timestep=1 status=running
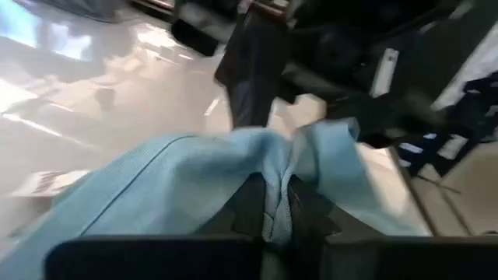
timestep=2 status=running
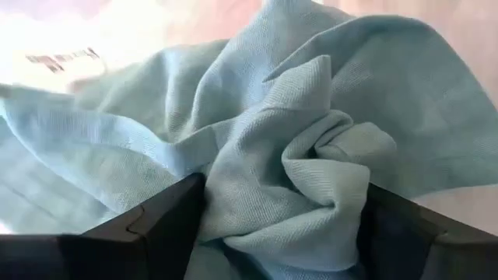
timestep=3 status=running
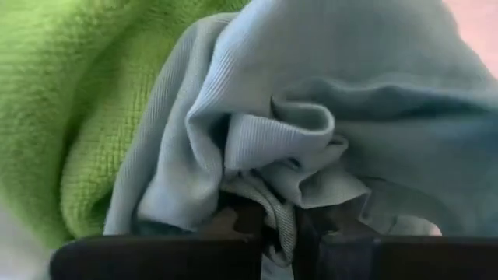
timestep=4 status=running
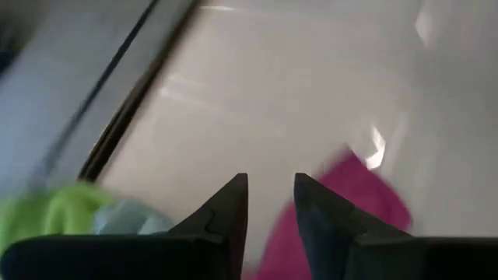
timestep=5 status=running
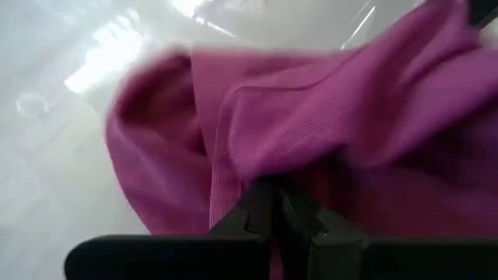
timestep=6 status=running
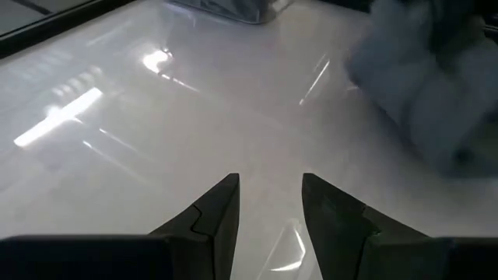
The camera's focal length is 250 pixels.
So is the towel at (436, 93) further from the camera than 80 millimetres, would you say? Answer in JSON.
{"result": true}

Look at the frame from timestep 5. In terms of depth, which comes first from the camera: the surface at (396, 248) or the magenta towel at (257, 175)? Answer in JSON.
{"result": "surface at (396, 248)"}

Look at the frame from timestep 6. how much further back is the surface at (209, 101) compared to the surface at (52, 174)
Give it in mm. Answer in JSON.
{"result_mm": 70}

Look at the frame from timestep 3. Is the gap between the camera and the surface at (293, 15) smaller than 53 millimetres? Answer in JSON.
{"result": false}

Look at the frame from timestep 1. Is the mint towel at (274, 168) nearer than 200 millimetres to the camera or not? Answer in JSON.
{"result": true}

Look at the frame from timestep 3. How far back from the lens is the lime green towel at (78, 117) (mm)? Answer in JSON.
{"result_mm": 104}

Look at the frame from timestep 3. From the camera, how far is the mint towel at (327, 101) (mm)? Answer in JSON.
{"result_mm": 92}

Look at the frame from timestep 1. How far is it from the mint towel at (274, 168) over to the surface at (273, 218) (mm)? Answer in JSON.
{"result_mm": 22}

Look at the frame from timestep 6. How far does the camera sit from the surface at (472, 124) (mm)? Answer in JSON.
{"result_mm": 174}

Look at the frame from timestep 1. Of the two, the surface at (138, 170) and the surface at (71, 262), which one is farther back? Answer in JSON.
{"result": "surface at (138, 170)"}

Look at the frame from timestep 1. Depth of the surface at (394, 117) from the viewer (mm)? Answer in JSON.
{"result_mm": 150}

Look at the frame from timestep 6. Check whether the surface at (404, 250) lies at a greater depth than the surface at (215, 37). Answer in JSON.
{"result": false}

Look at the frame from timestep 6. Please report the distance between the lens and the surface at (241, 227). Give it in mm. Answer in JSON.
{"result_mm": 195}

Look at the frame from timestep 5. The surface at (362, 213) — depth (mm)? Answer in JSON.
{"result_mm": 103}

